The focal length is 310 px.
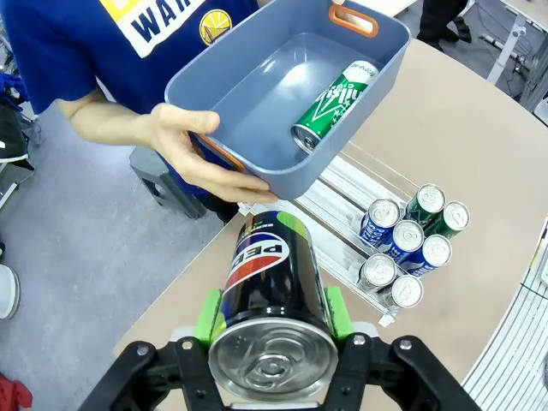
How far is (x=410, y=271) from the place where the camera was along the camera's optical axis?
0.512 meters

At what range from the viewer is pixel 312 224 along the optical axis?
2.027 feet

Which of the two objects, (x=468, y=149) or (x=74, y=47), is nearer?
(x=74, y=47)

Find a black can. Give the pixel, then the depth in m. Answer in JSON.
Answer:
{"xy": [273, 273], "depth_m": 0.124}

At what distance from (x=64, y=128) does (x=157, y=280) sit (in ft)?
5.269

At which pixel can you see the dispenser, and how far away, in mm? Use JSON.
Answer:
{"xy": [343, 202], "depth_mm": 628}

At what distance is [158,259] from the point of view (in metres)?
1.578

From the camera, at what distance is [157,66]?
0.411 meters

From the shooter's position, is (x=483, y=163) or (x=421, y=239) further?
(x=483, y=163)

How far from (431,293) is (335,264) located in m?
0.209

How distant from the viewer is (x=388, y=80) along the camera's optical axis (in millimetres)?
340

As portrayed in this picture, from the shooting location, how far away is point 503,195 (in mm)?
588

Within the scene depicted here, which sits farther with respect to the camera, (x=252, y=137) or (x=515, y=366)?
(x=515, y=366)

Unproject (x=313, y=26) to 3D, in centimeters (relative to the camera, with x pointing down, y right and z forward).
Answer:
(-28.7, 6.1, 42.7)

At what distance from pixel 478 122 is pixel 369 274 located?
21.28 inches

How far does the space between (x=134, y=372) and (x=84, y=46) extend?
0.445m

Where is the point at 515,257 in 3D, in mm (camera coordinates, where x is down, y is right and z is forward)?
(111, 541, 536)

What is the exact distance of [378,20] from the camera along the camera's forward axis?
354 millimetres

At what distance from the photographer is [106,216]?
171.0 cm
